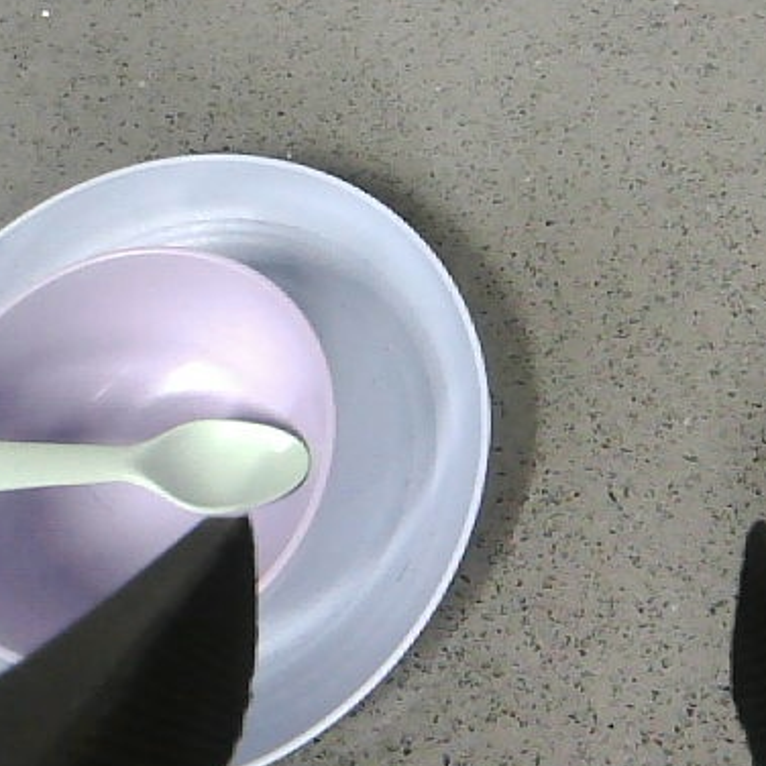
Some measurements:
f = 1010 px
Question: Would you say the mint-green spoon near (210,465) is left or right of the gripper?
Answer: Left.

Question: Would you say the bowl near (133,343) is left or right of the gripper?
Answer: Left.

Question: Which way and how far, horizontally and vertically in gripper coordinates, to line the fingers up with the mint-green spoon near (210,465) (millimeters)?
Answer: Shift 96 mm to the left and 88 mm down.

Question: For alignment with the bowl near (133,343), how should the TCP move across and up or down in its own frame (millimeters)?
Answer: In the gripper's frame, pointing the fingers straight at the bowl near (133,343) calls for a shift of 128 mm to the left and 57 mm down.

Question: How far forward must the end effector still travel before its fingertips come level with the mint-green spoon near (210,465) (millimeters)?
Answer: I'd say 200 mm.

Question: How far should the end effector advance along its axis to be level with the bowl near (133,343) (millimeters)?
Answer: 234 mm.

